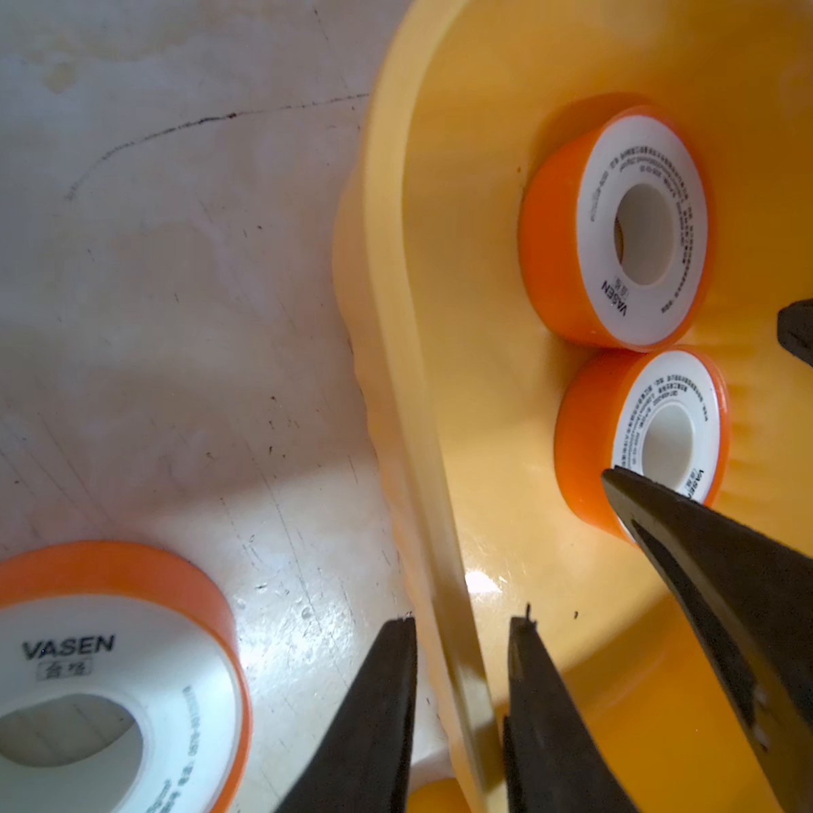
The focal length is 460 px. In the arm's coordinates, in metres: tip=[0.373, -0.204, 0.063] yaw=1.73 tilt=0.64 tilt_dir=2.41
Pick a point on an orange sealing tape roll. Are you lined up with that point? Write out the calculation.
Orange sealing tape roll: at (641, 413)
Where the gripper would land if it went straight down: (450, 648)
Error right in the image ≈ 0.086 m
Error up in the image ≈ 0.039 m
Image right, in the arm's axes = (cos(yaw), sin(yaw)) = (cos(1.73), sin(1.73)) = (-0.159, 0.987)
Image up, in the arm's axes = (-sin(yaw), cos(yaw)) = (-0.987, -0.159)
Move = error right · image right + error up · image up = 0.086 · (-0.159, 0.987) + 0.039 · (-0.987, -0.159) = (-0.052, 0.079) m
Goal = tip + move = (0.373, -0.204) + (-0.052, 0.079) = (0.321, -0.125) m
Distance to move = √((-0.052)² + 0.079²) = 0.095 m
Lined up (within 0.02 m)? 0.095 ≥ 0.02, so no
